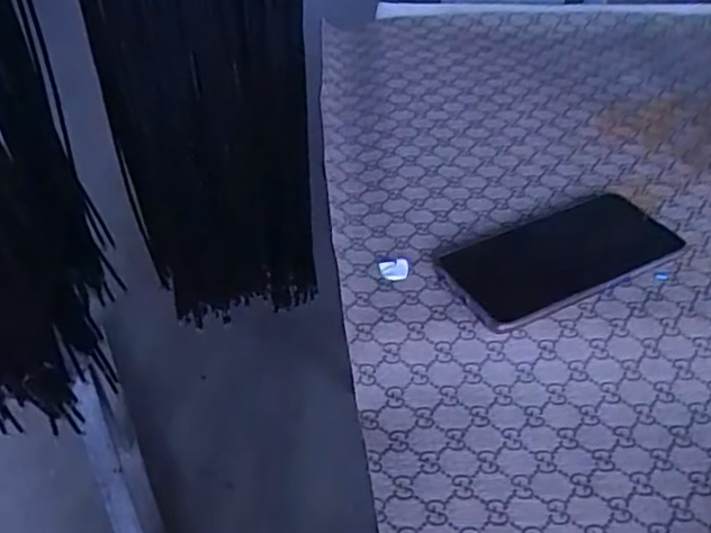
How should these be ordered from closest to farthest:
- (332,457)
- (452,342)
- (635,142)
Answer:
(452,342)
(635,142)
(332,457)

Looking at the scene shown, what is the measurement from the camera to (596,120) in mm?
573

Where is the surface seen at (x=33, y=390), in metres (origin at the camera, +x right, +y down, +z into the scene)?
(-0.363, 0.140, 0.771)

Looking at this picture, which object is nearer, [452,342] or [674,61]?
[452,342]

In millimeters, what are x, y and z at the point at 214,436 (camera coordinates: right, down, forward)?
(-251, 303, 1221)

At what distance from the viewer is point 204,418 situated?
4.062 feet

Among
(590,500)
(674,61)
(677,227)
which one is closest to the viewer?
(590,500)

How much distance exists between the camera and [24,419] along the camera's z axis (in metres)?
0.840

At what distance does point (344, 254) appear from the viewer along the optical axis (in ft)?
1.511

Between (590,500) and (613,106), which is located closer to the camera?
(590,500)

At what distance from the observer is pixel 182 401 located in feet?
4.134

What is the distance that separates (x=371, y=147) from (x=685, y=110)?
270 mm

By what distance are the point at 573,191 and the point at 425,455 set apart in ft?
0.798

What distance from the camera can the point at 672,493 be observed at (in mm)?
353

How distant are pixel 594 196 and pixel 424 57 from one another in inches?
9.41

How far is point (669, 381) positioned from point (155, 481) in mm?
981

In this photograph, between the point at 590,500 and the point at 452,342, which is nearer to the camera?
the point at 590,500

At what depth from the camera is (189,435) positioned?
122.4 cm

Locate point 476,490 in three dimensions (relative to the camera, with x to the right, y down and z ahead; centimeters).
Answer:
(6.3, 11.6, 35.6)

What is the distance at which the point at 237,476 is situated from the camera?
117.5 cm

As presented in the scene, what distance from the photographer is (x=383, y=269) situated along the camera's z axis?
44.9 cm

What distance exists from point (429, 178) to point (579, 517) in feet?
0.875

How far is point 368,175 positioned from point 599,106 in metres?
0.216
